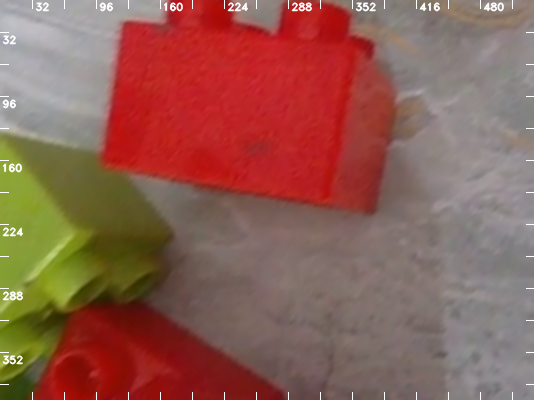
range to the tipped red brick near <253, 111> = 10.1 cm
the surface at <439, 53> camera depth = 12.6 cm
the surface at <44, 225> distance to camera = 10.9 cm
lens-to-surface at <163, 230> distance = 13.5 cm
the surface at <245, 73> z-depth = 10.2 cm
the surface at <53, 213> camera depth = 10.9 cm
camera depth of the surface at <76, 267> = 11.1 cm
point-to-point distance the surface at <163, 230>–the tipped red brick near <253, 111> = 4.0 cm
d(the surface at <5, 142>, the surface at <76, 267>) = 1.9 cm
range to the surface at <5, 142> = 11.2 cm
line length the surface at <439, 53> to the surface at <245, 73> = 3.8 cm
